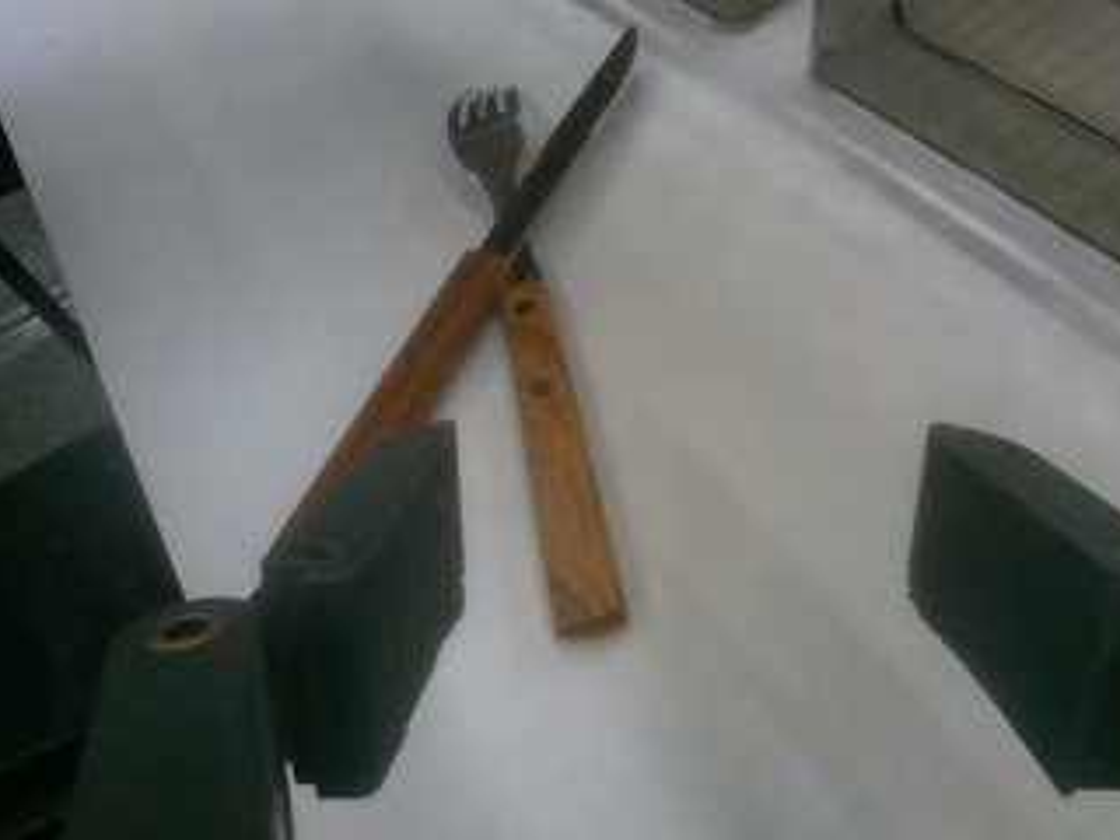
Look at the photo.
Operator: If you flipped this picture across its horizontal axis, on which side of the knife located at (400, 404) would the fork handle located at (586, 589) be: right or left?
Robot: right
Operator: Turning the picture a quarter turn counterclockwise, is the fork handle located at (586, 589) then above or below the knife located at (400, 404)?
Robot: above
